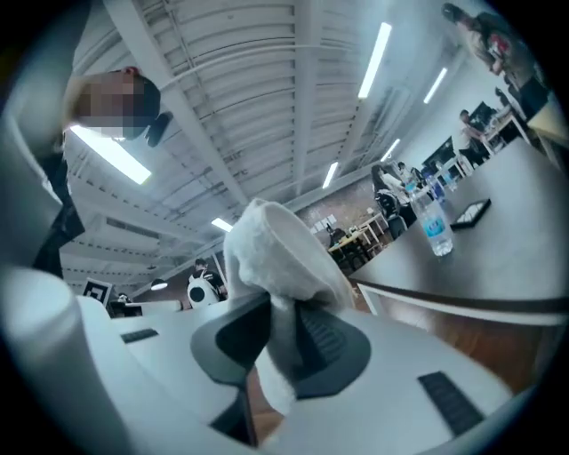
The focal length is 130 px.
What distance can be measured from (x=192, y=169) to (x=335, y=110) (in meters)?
3.113

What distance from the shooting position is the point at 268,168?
306.7 cm

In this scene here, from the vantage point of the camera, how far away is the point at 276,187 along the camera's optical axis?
161.14 inches

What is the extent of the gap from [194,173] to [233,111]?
4.194 ft

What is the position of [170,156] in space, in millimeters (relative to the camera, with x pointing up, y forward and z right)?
(1043, 1551, -1732)

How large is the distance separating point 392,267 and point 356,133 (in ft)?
12.946

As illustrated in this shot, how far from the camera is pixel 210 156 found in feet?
5.431

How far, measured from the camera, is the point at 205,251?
4.424 meters

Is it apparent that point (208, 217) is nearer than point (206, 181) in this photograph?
No

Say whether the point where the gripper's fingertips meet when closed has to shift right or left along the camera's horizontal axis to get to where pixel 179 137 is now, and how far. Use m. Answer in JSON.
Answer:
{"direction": "left", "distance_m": 1.461}

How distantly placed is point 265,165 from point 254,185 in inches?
25.90

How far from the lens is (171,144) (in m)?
1.402

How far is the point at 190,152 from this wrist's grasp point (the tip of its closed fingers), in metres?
2.470

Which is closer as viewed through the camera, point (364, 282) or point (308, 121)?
point (364, 282)

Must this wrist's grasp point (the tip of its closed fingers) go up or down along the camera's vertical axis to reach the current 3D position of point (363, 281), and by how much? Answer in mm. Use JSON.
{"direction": "down", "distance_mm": 190}

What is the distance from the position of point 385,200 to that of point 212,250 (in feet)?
16.693

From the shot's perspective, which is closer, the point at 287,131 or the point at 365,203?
the point at 287,131

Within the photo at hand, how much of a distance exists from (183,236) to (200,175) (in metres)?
1.900

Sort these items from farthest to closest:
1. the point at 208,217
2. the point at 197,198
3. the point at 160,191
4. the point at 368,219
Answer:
the point at 368,219, the point at 208,217, the point at 197,198, the point at 160,191

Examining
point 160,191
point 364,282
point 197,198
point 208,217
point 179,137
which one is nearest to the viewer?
point 364,282

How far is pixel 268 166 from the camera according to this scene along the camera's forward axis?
3.019 metres

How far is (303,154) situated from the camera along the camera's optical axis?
8.879 ft

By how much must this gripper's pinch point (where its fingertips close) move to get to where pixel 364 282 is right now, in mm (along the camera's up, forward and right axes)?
(-192, 390, 351)

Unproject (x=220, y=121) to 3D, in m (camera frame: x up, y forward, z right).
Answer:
(1.508, 1.550, -0.922)

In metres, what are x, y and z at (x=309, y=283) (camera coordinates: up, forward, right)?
(-0.041, 0.088, 0.018)

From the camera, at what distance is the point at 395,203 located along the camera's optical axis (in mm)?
1619

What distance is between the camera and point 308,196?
4.885 meters
